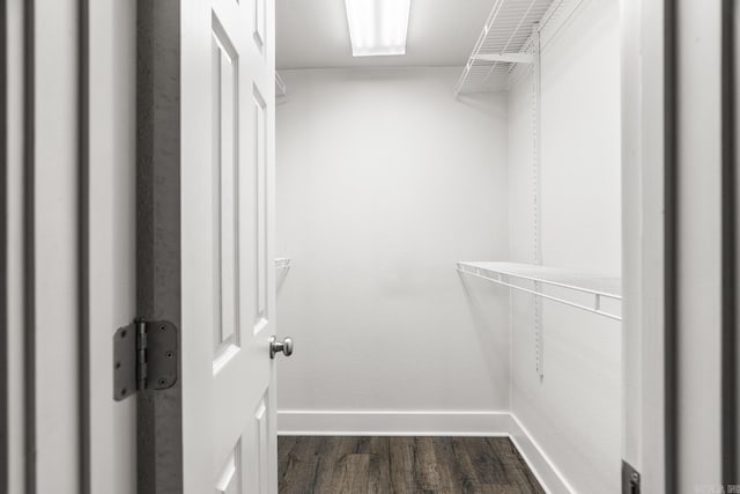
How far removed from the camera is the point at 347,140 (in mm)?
2471

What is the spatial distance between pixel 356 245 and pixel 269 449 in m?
1.47

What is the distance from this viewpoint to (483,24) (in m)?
2.00

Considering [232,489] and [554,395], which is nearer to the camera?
[232,489]

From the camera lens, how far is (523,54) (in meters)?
1.99

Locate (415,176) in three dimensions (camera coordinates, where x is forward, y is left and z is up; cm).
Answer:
(246, -26, 40)

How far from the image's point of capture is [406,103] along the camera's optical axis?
2.46 metres

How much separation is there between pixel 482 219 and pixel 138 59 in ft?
7.05

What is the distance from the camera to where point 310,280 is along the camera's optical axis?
8.13 feet

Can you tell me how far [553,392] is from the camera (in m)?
1.84

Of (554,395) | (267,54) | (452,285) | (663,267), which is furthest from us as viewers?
(452,285)

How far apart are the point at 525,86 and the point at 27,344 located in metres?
2.29

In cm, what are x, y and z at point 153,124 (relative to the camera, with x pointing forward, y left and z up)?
(52, 26, 15)

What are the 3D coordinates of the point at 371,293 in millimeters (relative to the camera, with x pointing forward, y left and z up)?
(2469, -10, -265)

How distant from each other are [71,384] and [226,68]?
0.55m

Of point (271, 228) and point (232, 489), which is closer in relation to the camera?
point (232, 489)

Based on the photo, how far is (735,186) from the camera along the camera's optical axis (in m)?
0.36

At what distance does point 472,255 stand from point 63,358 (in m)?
2.24

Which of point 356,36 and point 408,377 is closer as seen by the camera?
point 356,36

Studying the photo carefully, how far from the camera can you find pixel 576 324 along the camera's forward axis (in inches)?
63.4

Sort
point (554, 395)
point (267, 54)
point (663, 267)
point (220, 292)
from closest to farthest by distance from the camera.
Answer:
point (663, 267) → point (220, 292) → point (267, 54) → point (554, 395)

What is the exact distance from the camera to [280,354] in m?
2.31

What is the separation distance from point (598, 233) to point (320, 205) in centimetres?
148
